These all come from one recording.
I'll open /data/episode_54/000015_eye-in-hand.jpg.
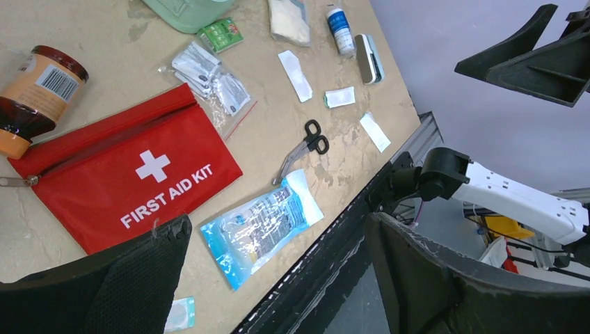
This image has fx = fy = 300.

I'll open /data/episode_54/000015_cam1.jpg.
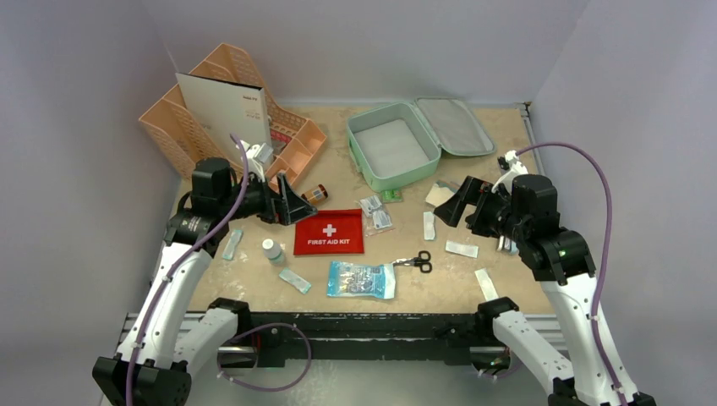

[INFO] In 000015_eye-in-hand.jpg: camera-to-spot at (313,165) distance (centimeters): 50.6
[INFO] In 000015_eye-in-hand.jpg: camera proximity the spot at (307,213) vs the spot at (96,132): spot at (96,132)
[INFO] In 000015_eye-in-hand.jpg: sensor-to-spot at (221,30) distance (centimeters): 40.6
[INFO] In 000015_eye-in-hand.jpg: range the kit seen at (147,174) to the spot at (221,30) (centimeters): 22.0
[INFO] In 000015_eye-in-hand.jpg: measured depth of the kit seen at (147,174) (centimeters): 32.4
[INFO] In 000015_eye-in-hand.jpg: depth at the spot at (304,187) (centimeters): 45.7
